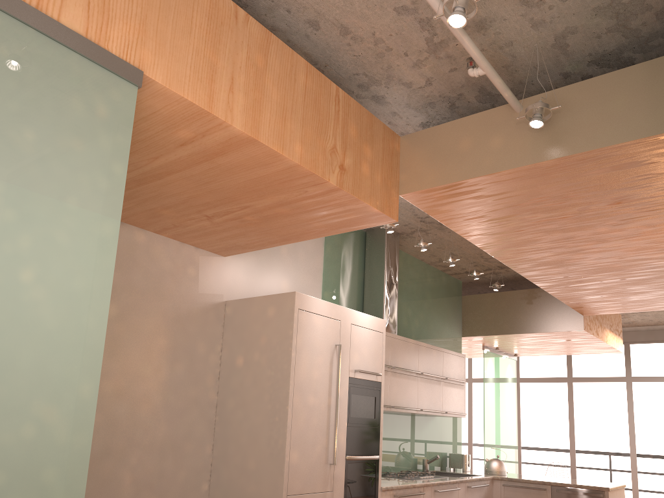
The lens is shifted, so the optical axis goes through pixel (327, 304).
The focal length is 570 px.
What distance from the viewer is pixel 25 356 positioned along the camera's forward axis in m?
1.71

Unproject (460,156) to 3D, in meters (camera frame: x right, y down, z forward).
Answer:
(0.78, -0.87, 3.35)

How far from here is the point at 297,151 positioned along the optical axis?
2815 millimetres

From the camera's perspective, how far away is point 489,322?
755 cm

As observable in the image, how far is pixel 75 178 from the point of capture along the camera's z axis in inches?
74.1

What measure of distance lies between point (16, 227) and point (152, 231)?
2265 mm

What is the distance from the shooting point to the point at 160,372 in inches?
155

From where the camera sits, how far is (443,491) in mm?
5379

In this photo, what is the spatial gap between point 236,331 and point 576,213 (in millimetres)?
2511

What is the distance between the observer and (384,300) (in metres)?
5.73

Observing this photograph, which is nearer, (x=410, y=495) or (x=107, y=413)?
(x=107, y=413)

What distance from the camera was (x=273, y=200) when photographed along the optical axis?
3297 millimetres

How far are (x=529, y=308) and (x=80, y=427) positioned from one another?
21.0 feet

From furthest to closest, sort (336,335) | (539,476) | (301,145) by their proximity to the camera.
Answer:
(539,476) → (336,335) → (301,145)

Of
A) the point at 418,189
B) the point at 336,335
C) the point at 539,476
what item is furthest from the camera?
the point at 539,476

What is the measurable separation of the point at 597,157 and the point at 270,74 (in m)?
1.72

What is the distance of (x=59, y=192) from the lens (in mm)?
1836

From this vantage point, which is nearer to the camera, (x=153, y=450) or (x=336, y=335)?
(x=153, y=450)

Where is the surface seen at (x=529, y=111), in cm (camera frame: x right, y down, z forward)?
(111, -106, 314)

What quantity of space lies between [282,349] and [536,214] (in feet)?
6.35

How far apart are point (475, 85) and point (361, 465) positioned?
2839 millimetres

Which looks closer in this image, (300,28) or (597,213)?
(300,28)

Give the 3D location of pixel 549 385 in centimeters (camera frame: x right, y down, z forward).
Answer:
(434, 158, 1120)
